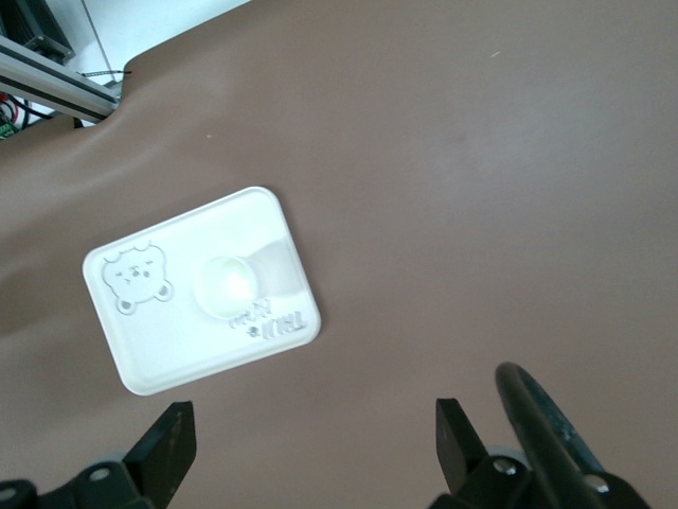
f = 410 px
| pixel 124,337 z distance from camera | 593 mm |
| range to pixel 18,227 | 608 mm |
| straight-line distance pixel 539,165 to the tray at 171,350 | 552 mm |
